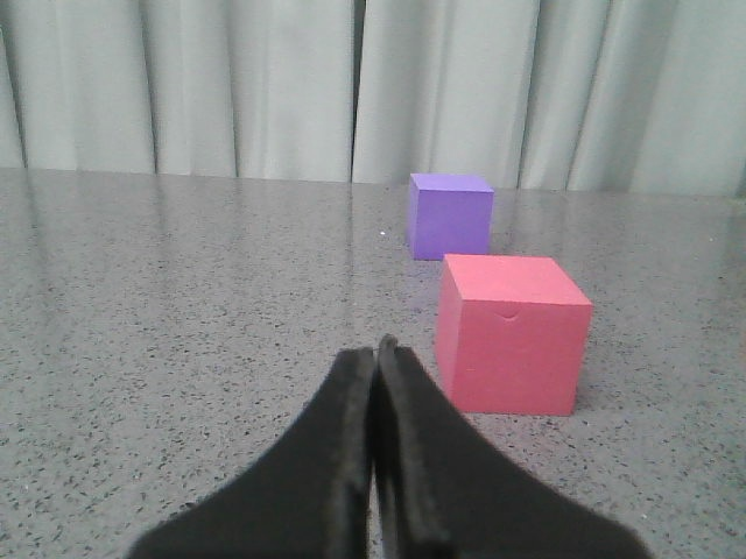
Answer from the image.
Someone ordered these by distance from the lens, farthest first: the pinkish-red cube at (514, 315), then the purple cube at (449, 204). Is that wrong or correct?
Wrong.
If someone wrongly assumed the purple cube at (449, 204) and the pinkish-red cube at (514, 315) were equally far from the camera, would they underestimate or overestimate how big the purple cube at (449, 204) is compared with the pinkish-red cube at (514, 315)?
Underestimate.
